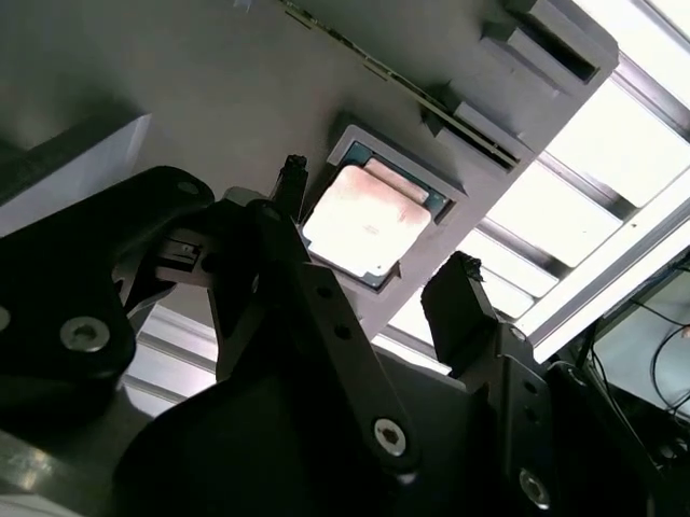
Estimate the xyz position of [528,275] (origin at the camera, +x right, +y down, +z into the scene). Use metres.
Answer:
(0.095, 0.010, 0.217)

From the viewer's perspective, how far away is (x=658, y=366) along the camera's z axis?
125.6cm

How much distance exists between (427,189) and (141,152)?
11.9 centimetres

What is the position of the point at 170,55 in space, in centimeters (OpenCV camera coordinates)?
(-6.4, -7.4, 15.6)

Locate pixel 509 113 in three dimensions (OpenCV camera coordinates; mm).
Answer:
(65, -56, 165)

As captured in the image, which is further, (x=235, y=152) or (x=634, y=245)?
(x=634, y=245)

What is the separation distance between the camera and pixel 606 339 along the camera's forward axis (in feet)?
3.91

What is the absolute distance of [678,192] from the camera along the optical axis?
191 millimetres

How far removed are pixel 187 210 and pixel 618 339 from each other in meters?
1.38

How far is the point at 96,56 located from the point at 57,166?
0.06 m

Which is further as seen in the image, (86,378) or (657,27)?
(657,27)

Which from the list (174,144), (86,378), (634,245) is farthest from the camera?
(634,245)

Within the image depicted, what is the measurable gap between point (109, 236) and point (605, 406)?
113mm

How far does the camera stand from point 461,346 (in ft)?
0.41

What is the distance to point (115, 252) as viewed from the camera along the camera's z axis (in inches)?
3.05

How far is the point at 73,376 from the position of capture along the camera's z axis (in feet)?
0.18

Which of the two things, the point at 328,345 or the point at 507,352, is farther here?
the point at 507,352

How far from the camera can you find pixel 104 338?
6.2 cm

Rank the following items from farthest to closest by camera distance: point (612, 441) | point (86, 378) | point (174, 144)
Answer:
point (174, 144)
point (612, 441)
point (86, 378)

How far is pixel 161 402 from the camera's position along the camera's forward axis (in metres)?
0.27

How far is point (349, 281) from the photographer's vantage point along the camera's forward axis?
0.641 ft

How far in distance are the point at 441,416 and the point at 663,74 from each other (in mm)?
169

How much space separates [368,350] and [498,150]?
0.10 metres
